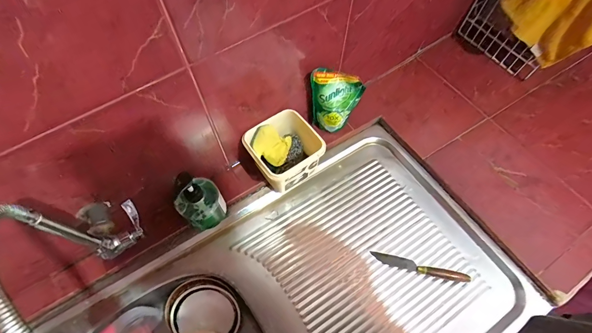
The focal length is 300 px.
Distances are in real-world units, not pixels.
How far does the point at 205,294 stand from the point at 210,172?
254 millimetres

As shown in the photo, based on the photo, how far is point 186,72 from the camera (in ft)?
1.357

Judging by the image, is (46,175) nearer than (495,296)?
Yes

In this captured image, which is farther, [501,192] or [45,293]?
[501,192]

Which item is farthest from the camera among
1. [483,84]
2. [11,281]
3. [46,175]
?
[483,84]

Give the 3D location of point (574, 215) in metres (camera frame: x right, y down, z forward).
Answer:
(0.578, 0.102, 0.622)

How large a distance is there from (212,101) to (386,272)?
45.6 cm

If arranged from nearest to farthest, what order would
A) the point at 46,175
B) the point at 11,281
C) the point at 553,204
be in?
the point at 46,175
the point at 11,281
the point at 553,204

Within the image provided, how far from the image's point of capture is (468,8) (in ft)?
2.619

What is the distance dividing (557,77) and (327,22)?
65.7 centimetres

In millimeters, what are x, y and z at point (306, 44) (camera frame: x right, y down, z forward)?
(20, -233, 571)

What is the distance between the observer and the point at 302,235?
0.634 m

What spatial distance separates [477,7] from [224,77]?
0.701 m

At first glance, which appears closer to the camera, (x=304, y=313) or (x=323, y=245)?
(x=304, y=313)

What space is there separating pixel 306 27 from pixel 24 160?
48.3 cm

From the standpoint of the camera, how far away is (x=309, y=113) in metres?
0.697

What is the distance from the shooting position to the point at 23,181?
0.432m

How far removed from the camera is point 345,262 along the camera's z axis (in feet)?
1.961

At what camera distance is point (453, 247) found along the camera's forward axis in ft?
1.983

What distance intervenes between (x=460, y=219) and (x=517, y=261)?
121 mm

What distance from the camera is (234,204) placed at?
26.05 inches

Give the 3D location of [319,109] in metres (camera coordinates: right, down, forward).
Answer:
(0.053, -0.125, 0.664)

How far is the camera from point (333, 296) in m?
0.572
